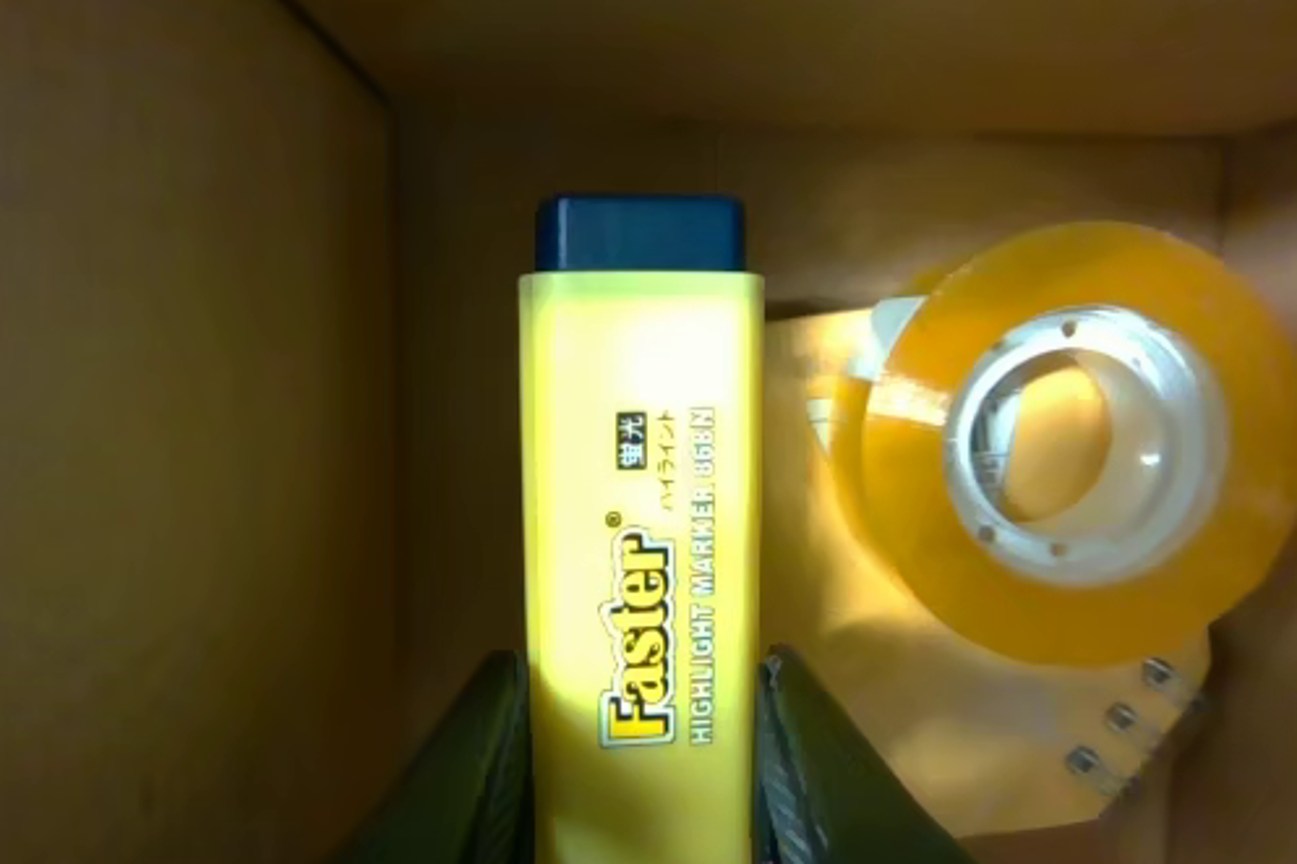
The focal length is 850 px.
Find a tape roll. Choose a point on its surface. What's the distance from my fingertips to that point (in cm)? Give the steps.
Where the fingertips would meet: at (629, 717), depth ≈ 9.5 cm
Tape roll: at (1071, 478), depth ≈ 11.1 cm
Ahead = object depth − fingertip depth = 11.1 − 9.5 = 1.6 cm
Right of the fingertips ≈ 5.8 cm
Down from the fingertips ≈ -2.5 cm
Total distance = √(ahead² + right² + down²) = √(1.6² + 5.8² + (-2.5)²) = 6.5 cm
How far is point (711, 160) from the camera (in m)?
0.125
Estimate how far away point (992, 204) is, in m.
0.127
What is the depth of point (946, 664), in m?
0.123
